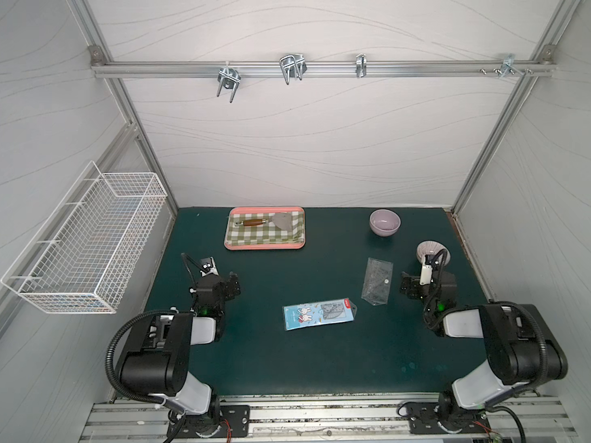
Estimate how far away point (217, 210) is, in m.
1.233
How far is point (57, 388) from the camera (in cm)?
66.4
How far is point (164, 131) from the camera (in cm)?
98.4
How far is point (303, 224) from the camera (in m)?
1.167
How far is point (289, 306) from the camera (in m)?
0.955
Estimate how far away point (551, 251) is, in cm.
79.9
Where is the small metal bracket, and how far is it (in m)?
(361, 69), 0.794 m
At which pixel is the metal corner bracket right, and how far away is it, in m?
(508, 61), 0.778 m
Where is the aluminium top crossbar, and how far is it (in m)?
(99, 68), 0.781 m
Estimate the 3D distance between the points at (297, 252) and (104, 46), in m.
0.826
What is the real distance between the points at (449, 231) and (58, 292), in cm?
124.0
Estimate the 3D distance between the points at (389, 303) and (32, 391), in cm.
91.2
